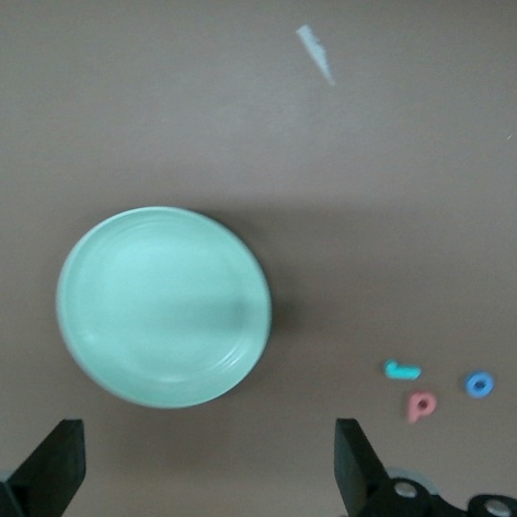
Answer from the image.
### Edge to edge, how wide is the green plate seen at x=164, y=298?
about 20.0 cm

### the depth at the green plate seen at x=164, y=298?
about 41.6 cm

